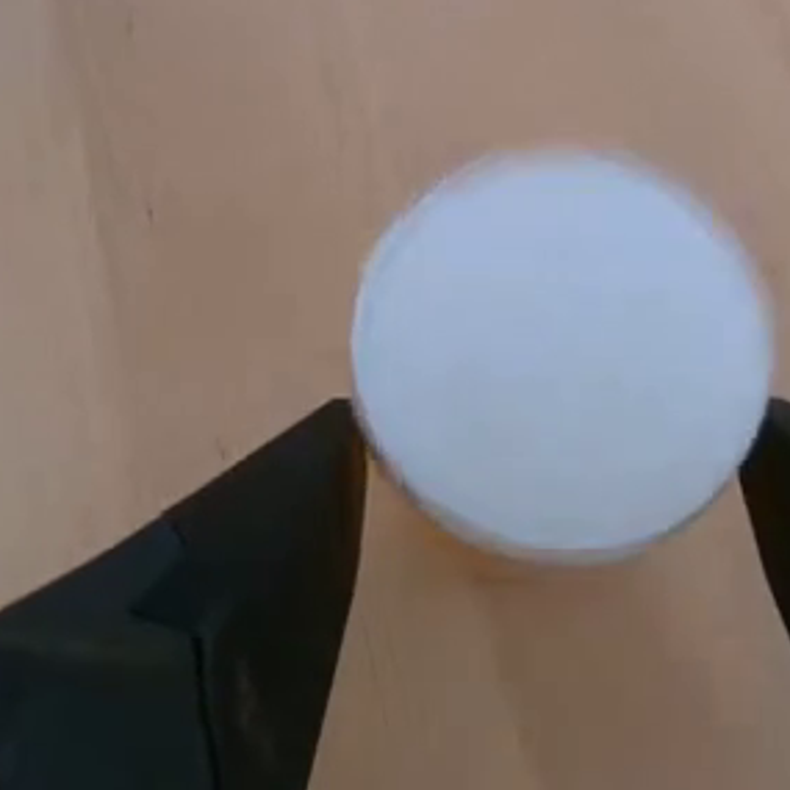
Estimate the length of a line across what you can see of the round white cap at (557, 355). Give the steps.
Real size ≈ 4.6 cm
Edges: (352, 322), (770, 391)
Size in the image = √((770 − 352)² + (391 − 322)²) = 424 px
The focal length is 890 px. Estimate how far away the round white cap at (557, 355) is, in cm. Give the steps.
Distance from the camera = focal length × real size ÷ size in the image = 890 × 4.6 ÷ 424 = 9.7 cm
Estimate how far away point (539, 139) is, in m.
0.18
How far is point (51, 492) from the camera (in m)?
0.15
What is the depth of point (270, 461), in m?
0.09
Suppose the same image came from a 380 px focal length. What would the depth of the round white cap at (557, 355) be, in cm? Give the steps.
Distance from the camera = focal length × real size ÷ size in the image = 380 × 4.6 ÷ 424 = 4.1 cm
